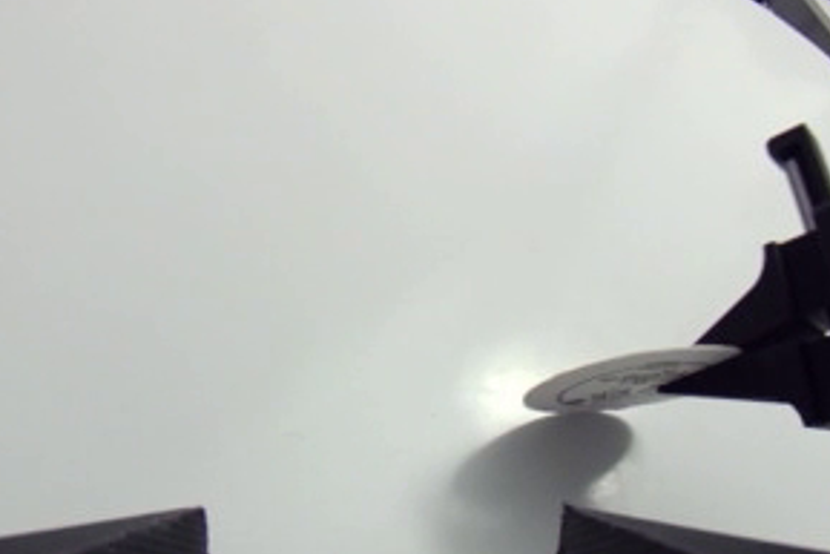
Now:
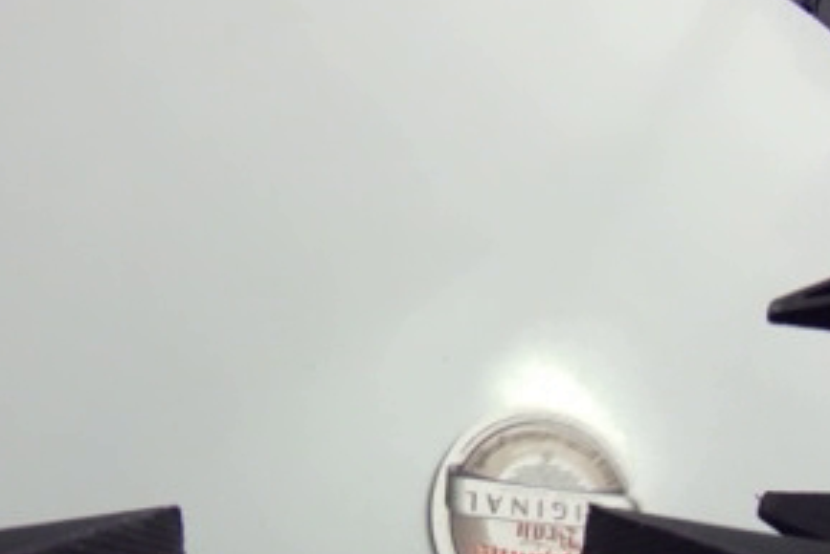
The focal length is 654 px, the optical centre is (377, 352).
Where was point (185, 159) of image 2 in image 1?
[153, 180]
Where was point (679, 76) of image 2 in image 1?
[635, 75]
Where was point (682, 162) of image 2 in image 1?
[640, 161]
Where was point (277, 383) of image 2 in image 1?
[256, 401]
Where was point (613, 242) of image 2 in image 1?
[576, 245]
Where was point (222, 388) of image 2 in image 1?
[203, 409]
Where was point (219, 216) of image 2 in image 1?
[190, 237]
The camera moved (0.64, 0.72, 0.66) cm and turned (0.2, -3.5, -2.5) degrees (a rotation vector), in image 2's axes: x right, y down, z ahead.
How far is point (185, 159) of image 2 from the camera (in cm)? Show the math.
Match in image 1: (153, 180)
Lens distortion: too large to triangulate
Estimated depth ≈ 31.9 cm
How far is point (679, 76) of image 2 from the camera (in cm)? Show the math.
Match in image 1: (635, 75)
Lens distortion: too large to triangulate
Estimated depth ≈ 47.2 cm
